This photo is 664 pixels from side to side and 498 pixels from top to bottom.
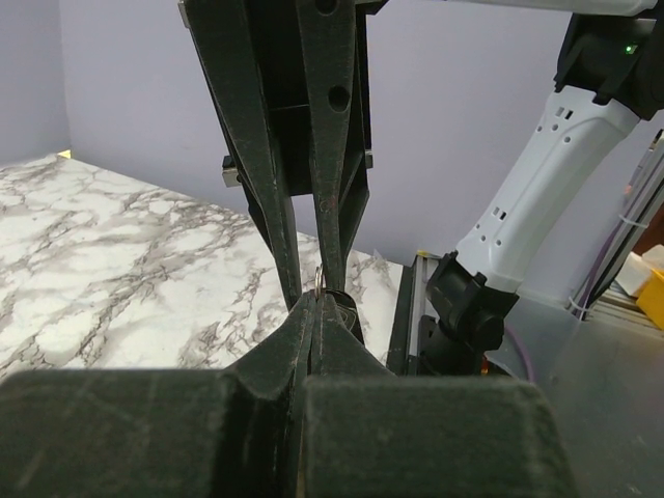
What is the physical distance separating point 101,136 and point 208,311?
0.537 metres

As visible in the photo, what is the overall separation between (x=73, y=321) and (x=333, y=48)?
1.402 feet

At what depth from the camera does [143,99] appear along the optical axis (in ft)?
2.477

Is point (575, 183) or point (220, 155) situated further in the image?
point (220, 155)

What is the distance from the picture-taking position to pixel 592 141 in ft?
1.132

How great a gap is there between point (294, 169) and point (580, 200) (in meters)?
0.636

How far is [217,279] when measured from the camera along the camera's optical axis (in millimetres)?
560

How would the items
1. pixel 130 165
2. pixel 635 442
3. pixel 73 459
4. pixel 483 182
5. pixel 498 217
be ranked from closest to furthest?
pixel 73 459, pixel 498 217, pixel 635 442, pixel 483 182, pixel 130 165

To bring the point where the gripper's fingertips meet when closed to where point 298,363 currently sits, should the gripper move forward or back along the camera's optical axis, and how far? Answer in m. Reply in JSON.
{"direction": "back", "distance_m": 0.064}

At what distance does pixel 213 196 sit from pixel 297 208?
17.6 centimetres

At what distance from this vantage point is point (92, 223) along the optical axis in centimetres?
60.8

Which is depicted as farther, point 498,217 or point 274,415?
point 498,217

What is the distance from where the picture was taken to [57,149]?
31.73 inches

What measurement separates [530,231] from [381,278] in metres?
0.312

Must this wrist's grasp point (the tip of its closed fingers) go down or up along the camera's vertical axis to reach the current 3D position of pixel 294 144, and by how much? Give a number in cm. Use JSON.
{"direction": "up", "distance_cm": 6.5}

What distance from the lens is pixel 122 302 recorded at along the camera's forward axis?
0.477m

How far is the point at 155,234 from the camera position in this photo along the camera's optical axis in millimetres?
620

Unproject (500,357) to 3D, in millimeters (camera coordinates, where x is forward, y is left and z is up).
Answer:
(558, -229, -143)

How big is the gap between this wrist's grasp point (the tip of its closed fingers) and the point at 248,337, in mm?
350

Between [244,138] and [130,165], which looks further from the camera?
[130,165]

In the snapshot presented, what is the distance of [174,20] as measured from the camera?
0.682 meters

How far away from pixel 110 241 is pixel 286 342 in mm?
572

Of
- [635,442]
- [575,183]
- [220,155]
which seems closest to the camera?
[575,183]

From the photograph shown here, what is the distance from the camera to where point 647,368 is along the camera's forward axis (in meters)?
0.614

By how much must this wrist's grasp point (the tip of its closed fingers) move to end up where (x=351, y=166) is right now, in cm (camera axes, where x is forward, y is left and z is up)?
(2.9, -1.4, 5.7)

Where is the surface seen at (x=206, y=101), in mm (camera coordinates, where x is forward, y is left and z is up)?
(731, 231, 276)

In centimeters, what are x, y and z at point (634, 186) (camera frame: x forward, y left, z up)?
(62.1, -46.3, 10.5)
